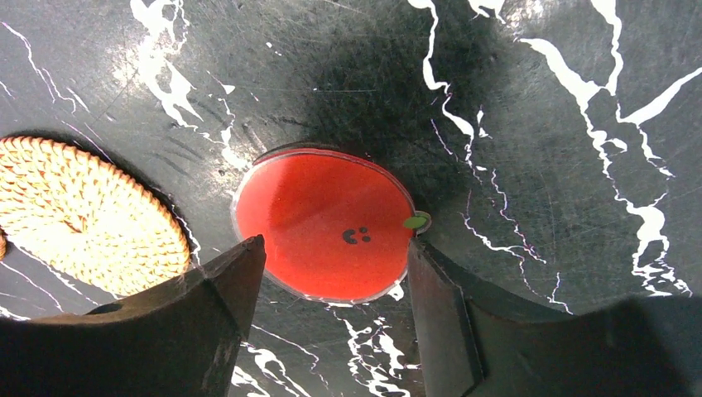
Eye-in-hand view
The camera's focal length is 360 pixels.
| the red coaster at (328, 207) forward separation from the jaw tips along the gripper's axis (centimeters) | 0.8 |
